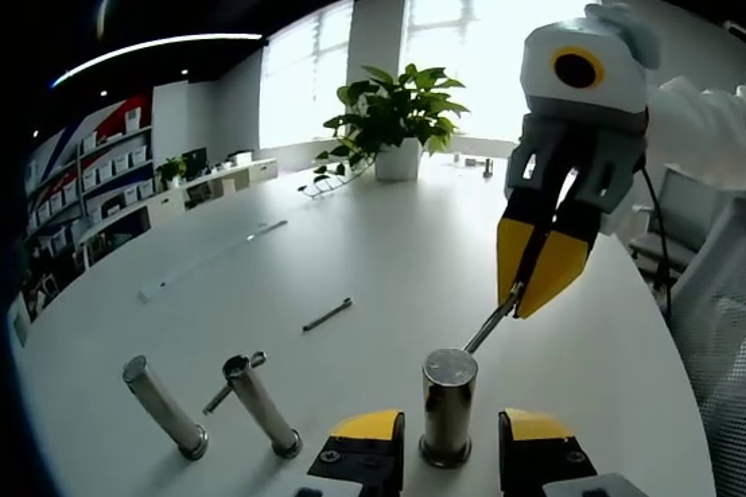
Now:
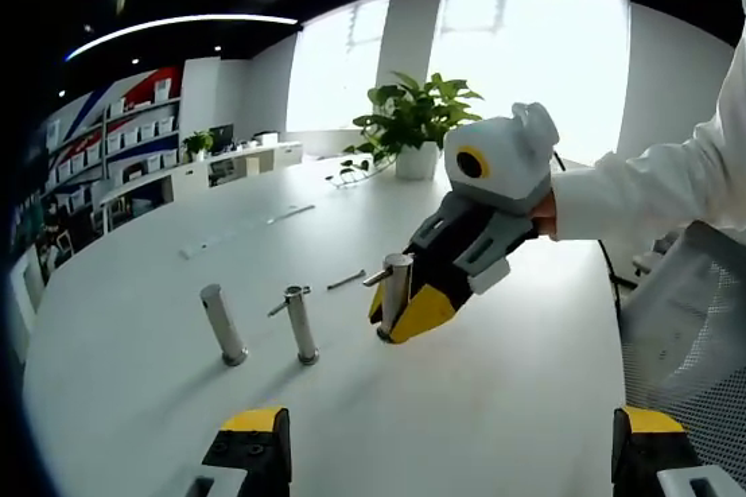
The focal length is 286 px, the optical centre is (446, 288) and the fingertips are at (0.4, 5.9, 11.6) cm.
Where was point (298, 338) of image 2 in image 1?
[264, 424]
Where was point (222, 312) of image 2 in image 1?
[155, 395]
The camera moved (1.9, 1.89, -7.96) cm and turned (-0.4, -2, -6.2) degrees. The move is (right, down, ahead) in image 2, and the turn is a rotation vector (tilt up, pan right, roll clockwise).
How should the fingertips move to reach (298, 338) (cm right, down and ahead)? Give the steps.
In image 1: (264, 424)
Lens distortion: too large to triangulate
Estimated depth ~ 18.6 cm
Right of the camera ~ -10.8 cm
Down from the camera ~ 3.6 cm
From the fingertips = (right, down, depth) - fingertips = (-10.8, 3.6, 18.6) - (0.4, 5.9, 11.6) = (-11.2, -2.3, 7.0) cm
If I closed now, would that point be between the fingertips? no
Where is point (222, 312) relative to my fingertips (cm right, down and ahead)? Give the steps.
In image 1: (155, 395)
Lens distortion: too large to triangulate
Estimated depth ~ 15.9 cm
Right of the camera ~ -16.2 cm
Down from the camera ~ 1.7 cm
From the fingertips = (right, down, depth) - fingertips = (-16.2, 1.7, 15.9) - (0.4, 5.9, 11.6) = (-16.6, -4.2, 4.3) cm
If I closed now, would that point be between the fingertips? no
